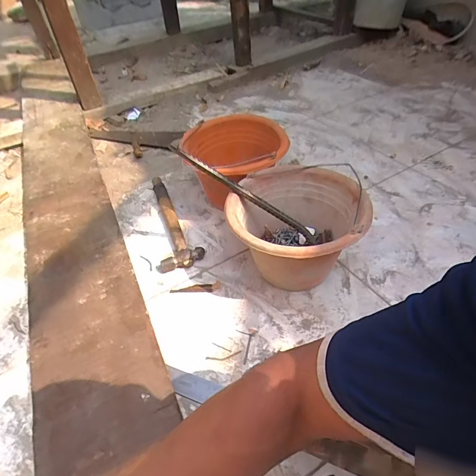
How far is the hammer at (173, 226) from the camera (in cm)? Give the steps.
Opposite edges: (158, 177), (164, 273)
Actual span parallel to the image plane ≈ 23.7 cm
Span in pixels = √((164 - 158)² + (273 - 177)²) = 96 px
Focal length ≈ 350 px
Depth = focal length · actual span / span in pixels = 350 · 23.7 / 96 = 86.4 cm
